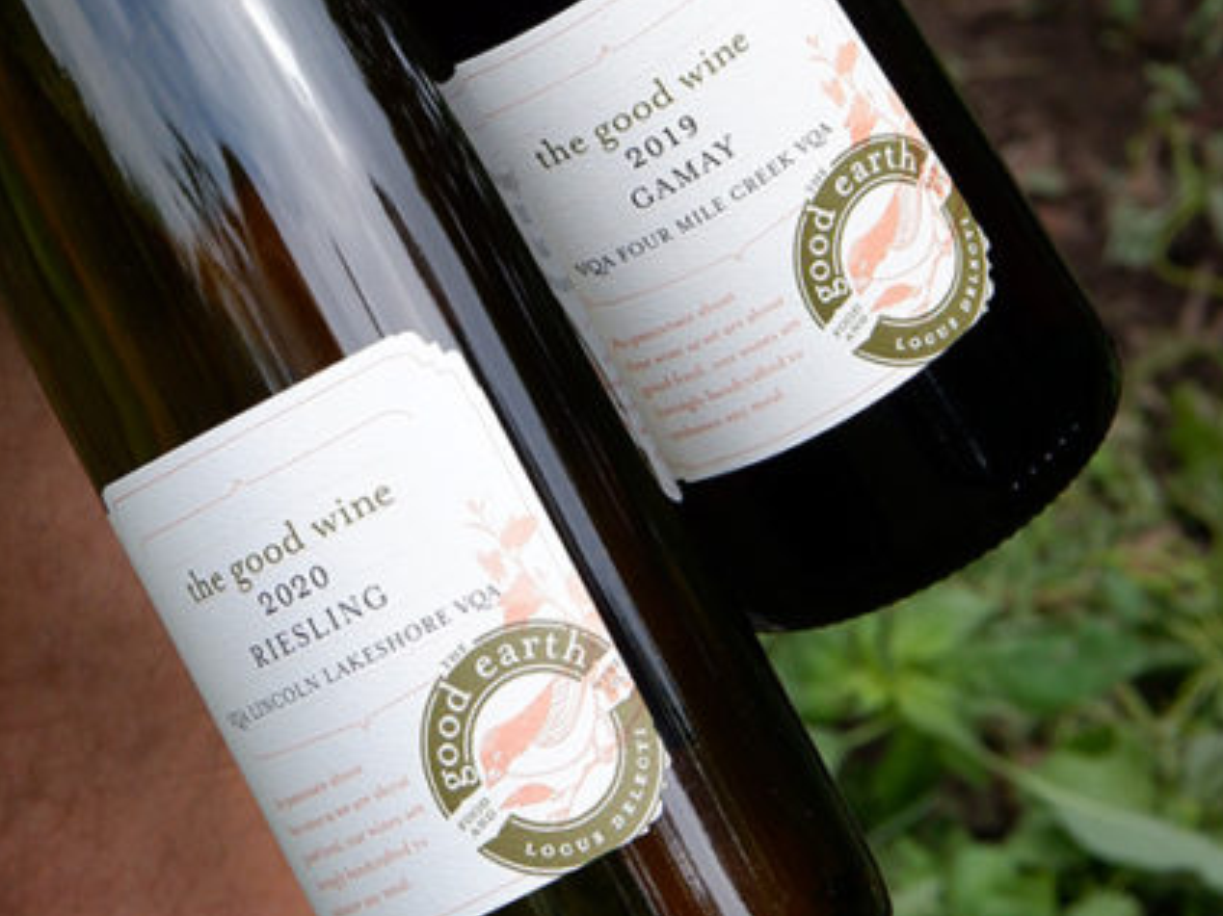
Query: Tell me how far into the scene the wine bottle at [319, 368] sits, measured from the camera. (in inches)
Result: 26.8 inches
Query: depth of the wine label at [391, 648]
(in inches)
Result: 24.2 inches
